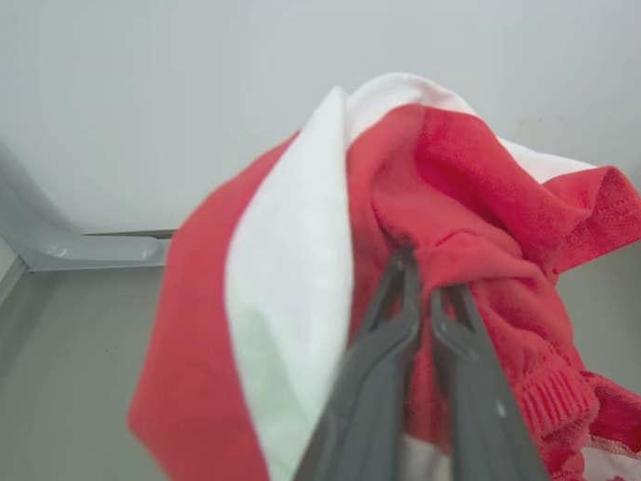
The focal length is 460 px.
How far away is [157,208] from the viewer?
2.158 feet

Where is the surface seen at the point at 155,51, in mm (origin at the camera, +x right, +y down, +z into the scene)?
(-164, -192, 503)

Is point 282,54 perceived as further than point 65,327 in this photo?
No

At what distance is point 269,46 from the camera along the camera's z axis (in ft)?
1.61

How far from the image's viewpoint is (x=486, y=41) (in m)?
0.47

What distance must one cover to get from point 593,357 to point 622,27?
1.300ft

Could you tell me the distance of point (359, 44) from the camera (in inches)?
18.91

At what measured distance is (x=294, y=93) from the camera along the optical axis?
525 millimetres

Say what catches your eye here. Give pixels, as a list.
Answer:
- red fabric (474, 198)

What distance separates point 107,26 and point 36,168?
0.726ft

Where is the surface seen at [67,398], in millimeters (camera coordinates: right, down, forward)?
(-285, 181, 578)

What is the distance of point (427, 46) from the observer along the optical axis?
0.47 m

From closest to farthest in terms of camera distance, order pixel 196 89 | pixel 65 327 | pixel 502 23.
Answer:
pixel 502 23, pixel 196 89, pixel 65 327

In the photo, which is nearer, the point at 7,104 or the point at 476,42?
the point at 476,42

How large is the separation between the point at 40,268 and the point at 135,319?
0.13m

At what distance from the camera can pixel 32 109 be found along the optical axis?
55.8 cm

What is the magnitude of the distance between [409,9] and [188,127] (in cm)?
28.2

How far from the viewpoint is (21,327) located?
25.33 inches
